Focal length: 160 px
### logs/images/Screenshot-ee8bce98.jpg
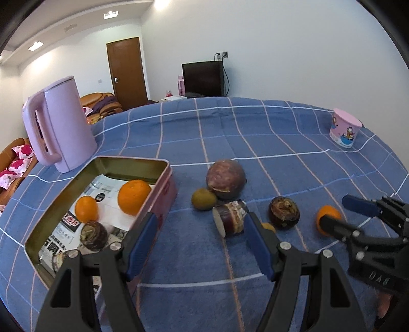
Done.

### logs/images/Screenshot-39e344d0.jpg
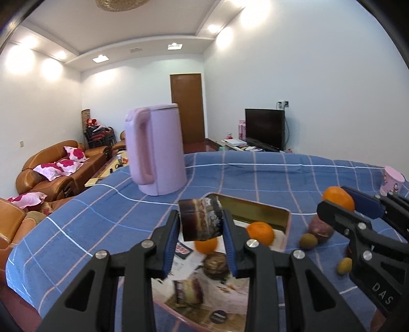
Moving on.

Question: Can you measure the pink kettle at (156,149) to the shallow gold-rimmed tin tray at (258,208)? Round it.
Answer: 24 cm.

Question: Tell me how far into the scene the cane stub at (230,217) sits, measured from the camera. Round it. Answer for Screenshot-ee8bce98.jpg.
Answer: 14 cm.

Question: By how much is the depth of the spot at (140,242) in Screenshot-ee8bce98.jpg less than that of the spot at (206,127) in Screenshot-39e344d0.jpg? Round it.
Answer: 426 cm.

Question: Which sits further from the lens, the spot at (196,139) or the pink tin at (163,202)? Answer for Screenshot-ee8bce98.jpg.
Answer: The spot at (196,139).

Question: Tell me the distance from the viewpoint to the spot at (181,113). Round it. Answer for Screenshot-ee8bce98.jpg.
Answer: 36 cm.

